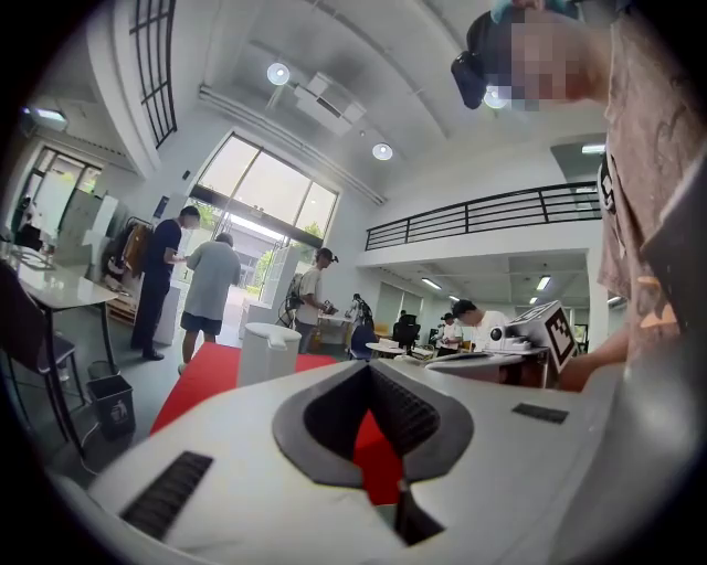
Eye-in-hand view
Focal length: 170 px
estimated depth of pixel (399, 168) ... 169.2in
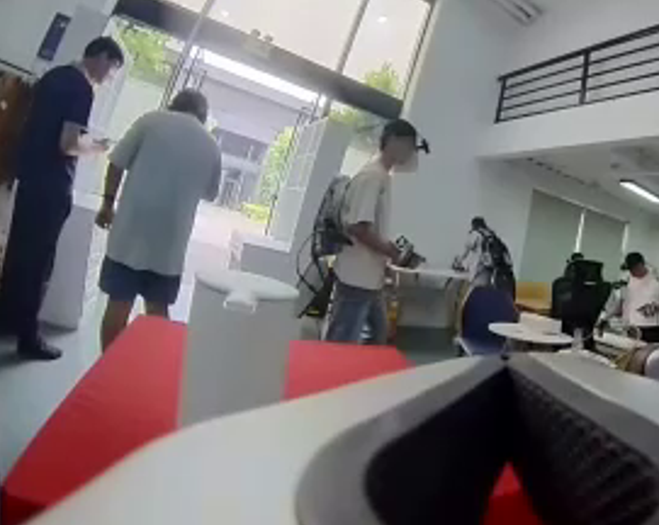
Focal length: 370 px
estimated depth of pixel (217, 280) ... 16.0in
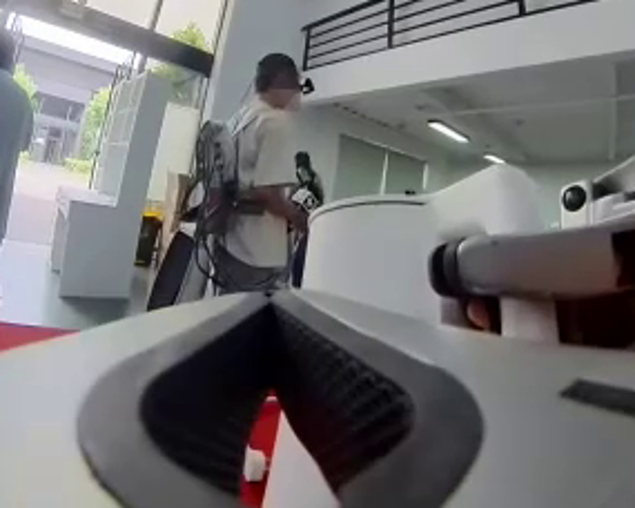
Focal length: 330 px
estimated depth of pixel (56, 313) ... 67.3in
